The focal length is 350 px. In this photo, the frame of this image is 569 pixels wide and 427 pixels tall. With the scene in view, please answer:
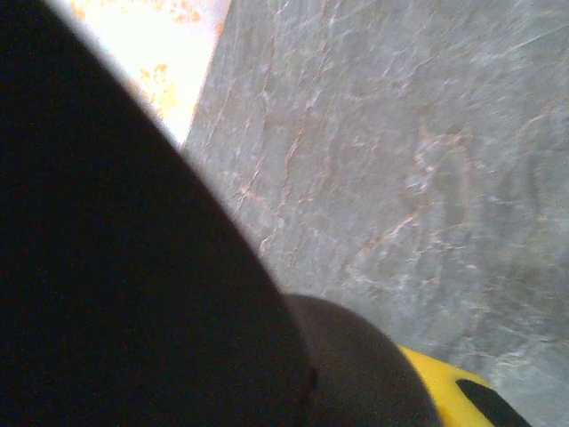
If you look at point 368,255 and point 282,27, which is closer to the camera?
point 368,255

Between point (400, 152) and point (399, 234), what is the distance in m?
0.038

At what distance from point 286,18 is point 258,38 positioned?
1.16 inches

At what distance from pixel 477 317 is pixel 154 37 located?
280 mm

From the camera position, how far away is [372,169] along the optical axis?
17.2 cm

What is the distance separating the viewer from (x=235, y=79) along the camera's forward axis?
26.4 cm

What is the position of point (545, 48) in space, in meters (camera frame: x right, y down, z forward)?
(0.090, -0.057, 0.120)

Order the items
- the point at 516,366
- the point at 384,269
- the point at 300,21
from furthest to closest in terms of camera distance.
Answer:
the point at 300,21, the point at 384,269, the point at 516,366

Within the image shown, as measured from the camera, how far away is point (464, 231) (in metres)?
0.139

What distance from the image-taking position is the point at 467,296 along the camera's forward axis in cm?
13.7

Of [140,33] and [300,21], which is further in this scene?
[140,33]

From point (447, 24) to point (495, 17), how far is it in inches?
0.74

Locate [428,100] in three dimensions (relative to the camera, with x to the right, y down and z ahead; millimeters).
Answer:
(61, -48, 151)

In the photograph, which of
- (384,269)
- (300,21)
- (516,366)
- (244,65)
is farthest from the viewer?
(244,65)

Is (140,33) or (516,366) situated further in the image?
(140,33)

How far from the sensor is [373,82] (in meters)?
0.172

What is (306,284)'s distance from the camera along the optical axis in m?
0.202

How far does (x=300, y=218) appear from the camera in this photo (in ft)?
0.681

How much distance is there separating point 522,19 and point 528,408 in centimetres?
14.0

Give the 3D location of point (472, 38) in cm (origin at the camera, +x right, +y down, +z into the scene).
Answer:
(7.4, -6.9, 13.8)

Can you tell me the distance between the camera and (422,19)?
0.154 m

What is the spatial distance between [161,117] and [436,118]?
239 millimetres

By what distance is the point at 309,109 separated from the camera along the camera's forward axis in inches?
8.05
